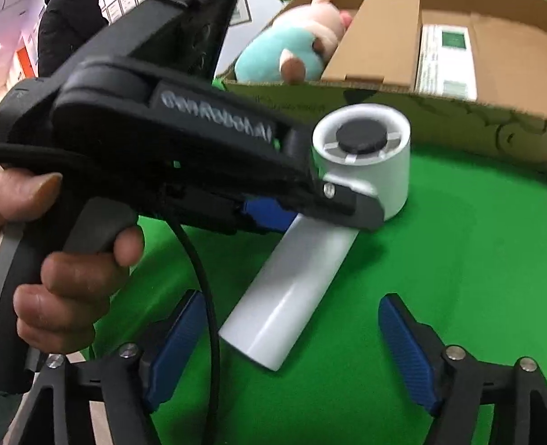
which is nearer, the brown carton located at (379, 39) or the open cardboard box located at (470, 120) open cardboard box
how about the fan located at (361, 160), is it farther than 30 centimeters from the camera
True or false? false
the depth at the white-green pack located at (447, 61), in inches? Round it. 9
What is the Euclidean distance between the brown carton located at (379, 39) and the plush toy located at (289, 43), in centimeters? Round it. 10
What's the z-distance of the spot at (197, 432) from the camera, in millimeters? 117
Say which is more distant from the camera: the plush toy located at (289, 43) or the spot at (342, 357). plush toy located at (289, 43)
